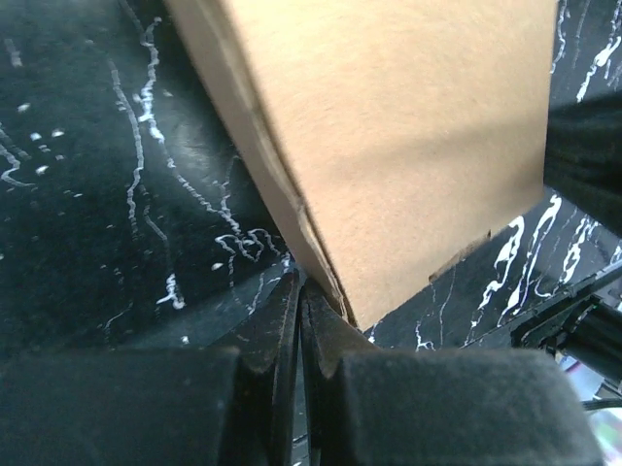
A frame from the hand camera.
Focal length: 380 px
Quick one: depth of point (501, 313)? I'd say 11.8 in.
Let me know the depth of point (33, 226). About 4.4 in from the camera.
Give me the depth of point (445, 48). Roughly 3.9 in.
Depth to point (190, 228), please. Point (190, 228) sits about 5.4 in away.
i need the depth for point (28, 236) 4.4 in or so.
